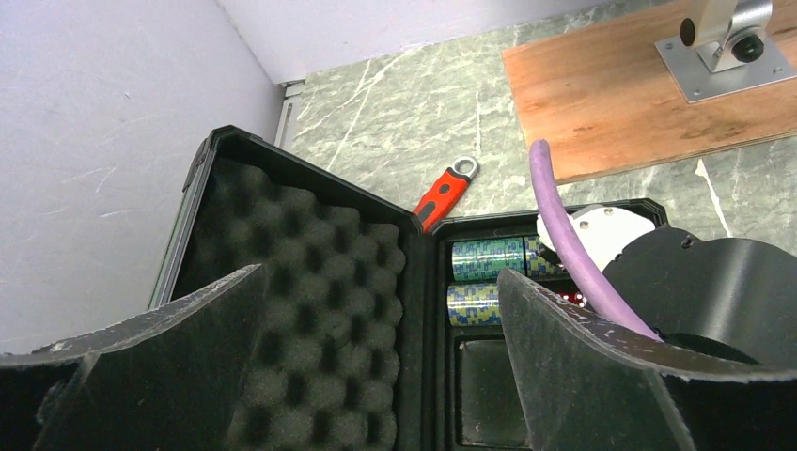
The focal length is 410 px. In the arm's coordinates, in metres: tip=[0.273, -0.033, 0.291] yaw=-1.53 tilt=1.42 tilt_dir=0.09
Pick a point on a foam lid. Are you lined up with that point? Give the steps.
Foam lid: at (311, 311)
Where the gripper would land, going straight down: (471, 389)
Error right in the image ~ -0.107 m
Error up in the image ~ 0.043 m
Image right, in the arm's axes = (cos(yaw), sin(yaw)) = (cos(-1.53), sin(-1.53)) = (0.041, -0.999)
Image up, in the arm's axes = (-sin(yaw), cos(yaw)) = (0.999, 0.041)
Move = error right * image right + error up * image up = -0.107 * (0.041, -0.999) + 0.043 * (0.999, 0.041) = (0.039, 0.109) m
Goal = tip + move = (0.273, -0.033) + (0.039, 0.109) = (0.312, 0.076) m
Distance to move = sqrt(0.039**2 + 0.109**2) = 0.116 m
Lined up (within 0.02 m)? 0.116 >= 0.02, so no
